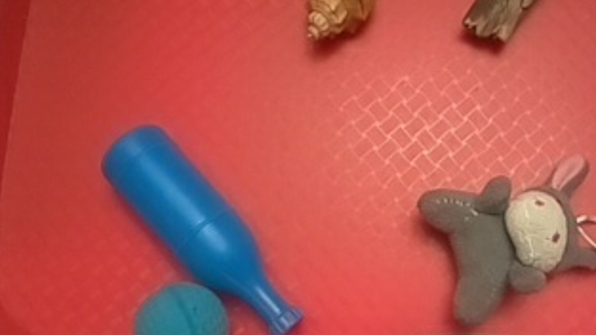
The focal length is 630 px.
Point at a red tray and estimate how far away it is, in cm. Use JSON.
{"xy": [2, 99], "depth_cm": 30.0}
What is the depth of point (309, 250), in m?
0.290
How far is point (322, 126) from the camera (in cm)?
29.6
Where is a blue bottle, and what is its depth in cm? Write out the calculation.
Location: (198, 225)
Opposite edges: (120, 138), (291, 330)
Size in pixels = √((291 − 120)² + (330 − 138)²) = 257 px
True size ≈ 11.2 cm
Distance from the camera = focal length × true size / size in pixels = 630 × 11.2 / 257 = 27.5 cm
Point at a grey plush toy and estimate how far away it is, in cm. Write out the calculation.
Location: (511, 235)
Opposite edges: (501, 179), (537, 290)
Size in pixels = √((537 − 501)² + (290 − 179)²) = 117 px
True size ≈ 4.8 cm
Distance from the camera = focal length × true size / size in pixels = 630 × 4.8 / 117 = 25.8 cm
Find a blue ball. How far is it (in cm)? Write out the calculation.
Location: (181, 332)
Opposite edges: (134, 330), (229, 330)
Size in pixels = 229 − 134 = 95 px
True size ≈ 4.1 cm
Distance from the camera = focal length × true size / size in pixels = 630 × 4.1 / 95 = 27.2 cm
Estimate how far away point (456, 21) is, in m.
0.297
